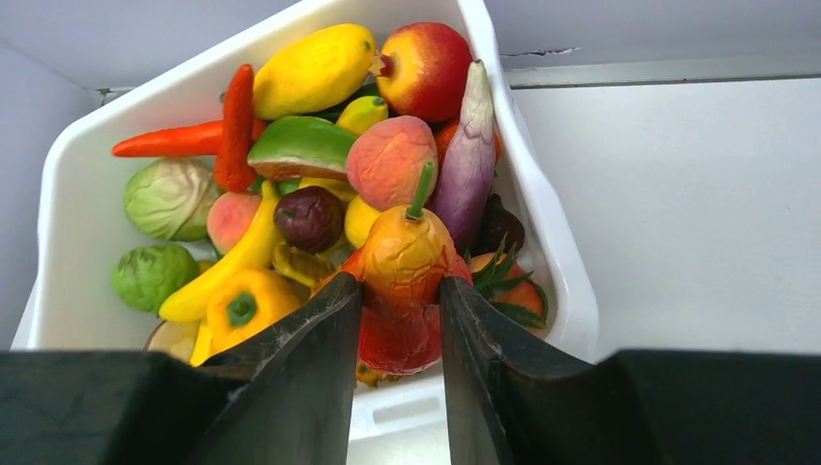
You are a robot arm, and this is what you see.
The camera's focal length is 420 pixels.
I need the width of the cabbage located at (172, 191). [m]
Approx. 0.088 metres.
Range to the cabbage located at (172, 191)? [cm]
Approx. 40.5 centimetres.
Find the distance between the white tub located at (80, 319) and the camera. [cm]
Approx. 36.5 centimetres.
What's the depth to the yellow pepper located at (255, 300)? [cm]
Approx. 32.6 centimetres.
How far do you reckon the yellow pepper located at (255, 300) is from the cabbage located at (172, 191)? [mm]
Approx. 164 millimetres.
